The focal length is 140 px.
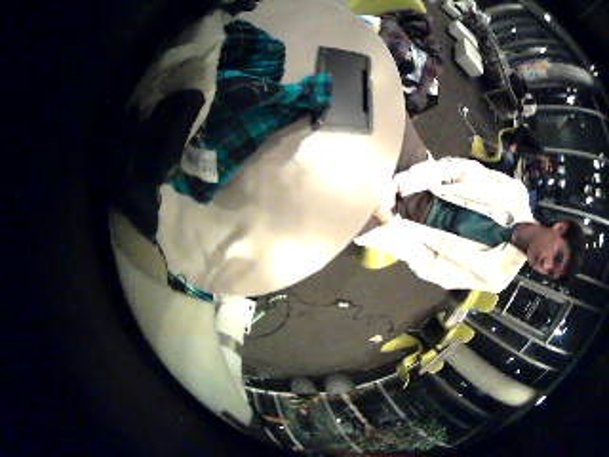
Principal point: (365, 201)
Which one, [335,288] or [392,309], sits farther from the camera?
[392,309]

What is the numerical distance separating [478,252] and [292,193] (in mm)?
588

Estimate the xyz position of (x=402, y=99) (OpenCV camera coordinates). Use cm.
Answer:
(9.8, -26.9, 32.4)

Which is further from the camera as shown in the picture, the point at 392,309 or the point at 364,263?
the point at 392,309

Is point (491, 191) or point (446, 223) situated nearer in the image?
point (491, 191)

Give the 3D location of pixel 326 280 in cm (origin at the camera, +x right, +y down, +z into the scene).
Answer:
(-34.1, 69.3, 112.4)

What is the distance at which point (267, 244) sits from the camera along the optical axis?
0.248m

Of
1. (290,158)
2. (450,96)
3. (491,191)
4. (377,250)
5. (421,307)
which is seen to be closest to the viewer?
(290,158)

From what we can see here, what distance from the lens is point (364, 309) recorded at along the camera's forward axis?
134.0 cm

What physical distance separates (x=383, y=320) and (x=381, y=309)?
0.268m

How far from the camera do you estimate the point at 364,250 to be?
2.487 ft

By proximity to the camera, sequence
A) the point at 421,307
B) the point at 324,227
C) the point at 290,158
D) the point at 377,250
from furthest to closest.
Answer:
1. the point at 421,307
2. the point at 377,250
3. the point at 324,227
4. the point at 290,158

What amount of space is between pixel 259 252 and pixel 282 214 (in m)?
0.098

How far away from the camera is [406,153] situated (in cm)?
57.1

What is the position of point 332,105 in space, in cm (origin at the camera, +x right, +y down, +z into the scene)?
(-6.9, -19.8, 25.7)

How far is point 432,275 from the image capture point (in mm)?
499

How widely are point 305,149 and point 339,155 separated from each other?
0.070m

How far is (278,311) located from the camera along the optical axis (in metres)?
0.984

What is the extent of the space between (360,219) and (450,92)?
2.145 m

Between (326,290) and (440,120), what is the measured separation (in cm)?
210.5

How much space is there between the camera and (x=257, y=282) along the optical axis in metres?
0.244

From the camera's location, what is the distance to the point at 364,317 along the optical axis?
4.470ft

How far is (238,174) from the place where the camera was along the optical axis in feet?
0.681
